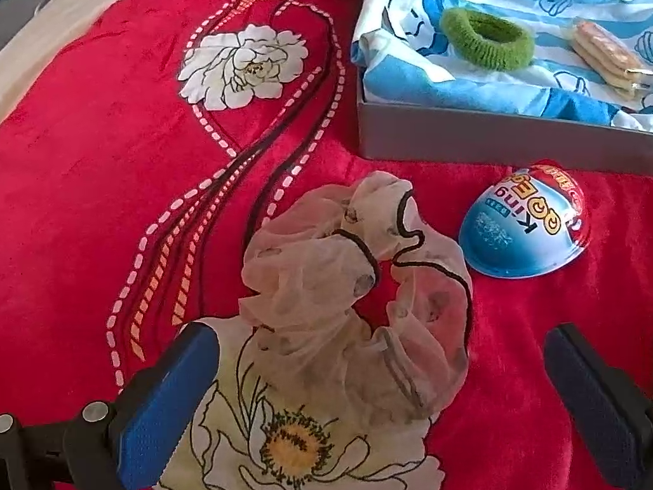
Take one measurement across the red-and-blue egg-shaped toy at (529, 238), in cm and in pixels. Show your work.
True span ~ 4.6 cm
Endpoints: (502, 179), (546, 274)
Span in pixels = sqrt((546 - 502)**2 + (274 - 179)**2) = 105 px
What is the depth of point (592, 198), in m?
0.202
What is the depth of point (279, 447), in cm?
13.0
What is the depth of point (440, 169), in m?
0.211
